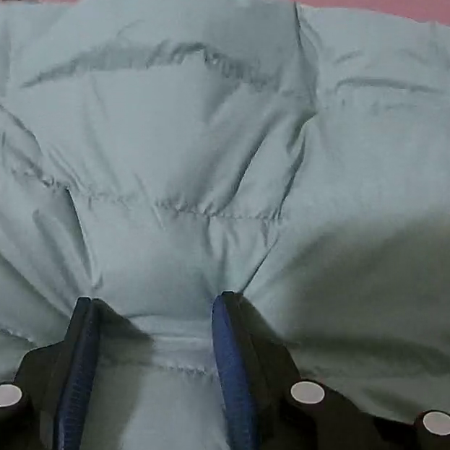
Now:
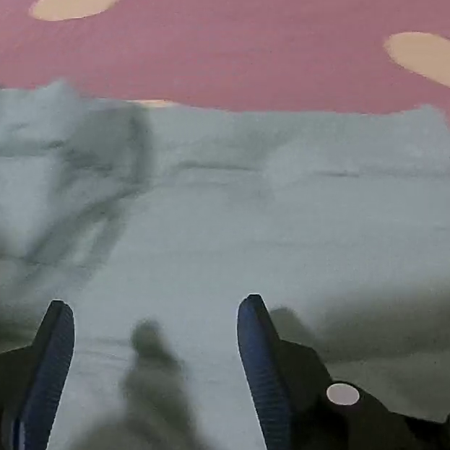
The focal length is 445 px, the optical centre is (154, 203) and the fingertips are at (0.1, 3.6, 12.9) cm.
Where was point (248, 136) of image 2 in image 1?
[433, 49]
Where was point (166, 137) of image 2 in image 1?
[336, 44]
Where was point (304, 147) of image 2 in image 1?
out of view
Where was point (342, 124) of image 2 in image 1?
out of view
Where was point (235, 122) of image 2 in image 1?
[416, 30]
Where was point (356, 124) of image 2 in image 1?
out of view
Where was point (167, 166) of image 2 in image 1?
[342, 82]
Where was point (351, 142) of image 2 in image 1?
out of view
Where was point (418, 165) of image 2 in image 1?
out of view
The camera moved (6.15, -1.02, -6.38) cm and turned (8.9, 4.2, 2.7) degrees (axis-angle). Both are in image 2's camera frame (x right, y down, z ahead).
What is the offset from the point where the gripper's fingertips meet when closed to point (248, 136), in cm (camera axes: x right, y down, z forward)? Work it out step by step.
In image 1: (433, 49)
Lens distortion: too large to triangulate
Depth ≈ 24.2 cm
Right of the camera ≈ 5.3 cm
Down from the camera ≈ -3.7 cm
Offset = (right, down, depth) − fingertips = (5.3, -3.7, 24.2) − (0.1, 3.6, 12.9) = (5.2, -7.3, 11.3) cm
Between the fingers? no
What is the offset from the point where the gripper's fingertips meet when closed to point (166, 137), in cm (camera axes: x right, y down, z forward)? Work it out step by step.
In image 1: (336, 44)
Lens distortion: too large to triangulate
Depth ≈ 24.7 cm
Right of the camera = (x − centre x) × depth / focal length = (166 − 154) × 24.7 / 445 = 0.7 cm
Down from the camera = (y − centre y) × depth / focal length = (137 − 203) × 24.7 / 445 = -3.7 cm
Offset = (right, down, depth) − fingertips = (0.7, -3.7, 24.7) − (0.1, 3.6, 12.9) = (0.6, -7.3, 11.8) cm
Between the fingers? no
